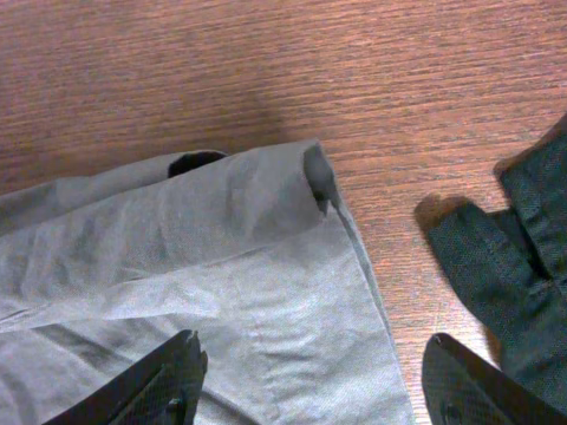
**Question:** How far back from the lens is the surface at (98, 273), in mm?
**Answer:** 158 millimeters.

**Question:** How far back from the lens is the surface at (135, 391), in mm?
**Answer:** 65 millimeters.

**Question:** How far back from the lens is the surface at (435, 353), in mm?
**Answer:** 86 millimeters.

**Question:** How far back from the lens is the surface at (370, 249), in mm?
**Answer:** 163 millimeters.

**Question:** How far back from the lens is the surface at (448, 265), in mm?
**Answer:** 155 millimeters.

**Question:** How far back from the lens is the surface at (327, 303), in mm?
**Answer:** 156 millimeters.

